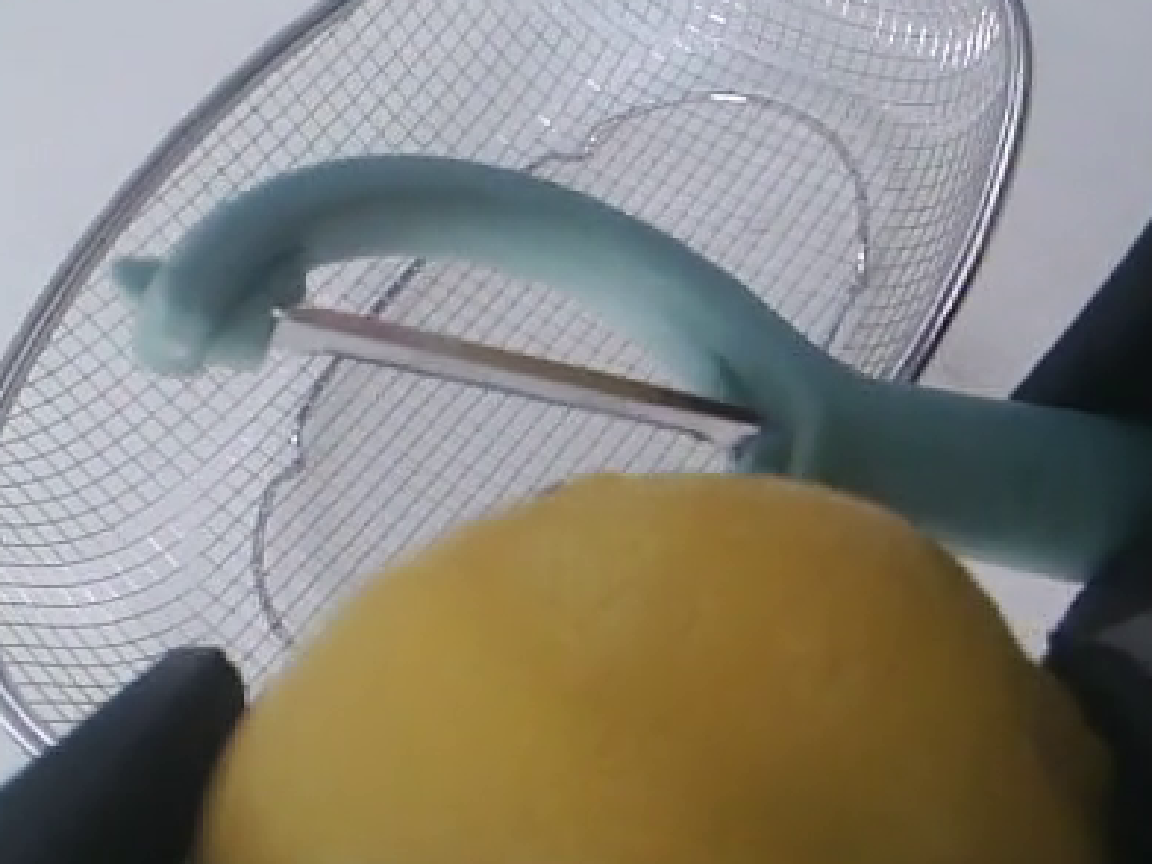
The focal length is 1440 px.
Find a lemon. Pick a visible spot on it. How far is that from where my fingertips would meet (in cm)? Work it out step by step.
Where the fingertips would meet: pixel (642, 746), depth ≈ 12.0 cm
Lemon: pixel (668, 809), depth ≈ 8.0 cm
Ahead = object depth − fingertip depth = 8.0 − 12.0 = -4.0 cm
Right of the fingertips ≈ 0.1 cm
Down from the fingertips ≈ -0.7 cm
Total distance = √(ahead² + right² + down²) = √((-4.0)² + 0.1² + (-0.7)²) = 4.1 cm
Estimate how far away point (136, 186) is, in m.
0.400
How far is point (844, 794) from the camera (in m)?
0.082
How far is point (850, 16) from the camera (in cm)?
39.8
